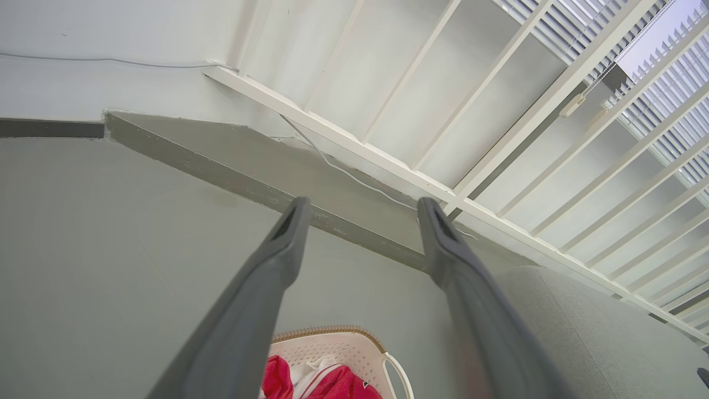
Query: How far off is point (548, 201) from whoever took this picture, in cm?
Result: 108.8 centimeters
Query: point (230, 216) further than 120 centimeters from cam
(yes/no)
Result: No
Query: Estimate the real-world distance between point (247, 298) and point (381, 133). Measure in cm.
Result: 104.3 centimeters
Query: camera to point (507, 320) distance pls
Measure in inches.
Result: 2.6 inches
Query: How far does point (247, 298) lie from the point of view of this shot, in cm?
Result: 6.9 centimeters
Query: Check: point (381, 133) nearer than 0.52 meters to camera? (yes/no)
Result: No
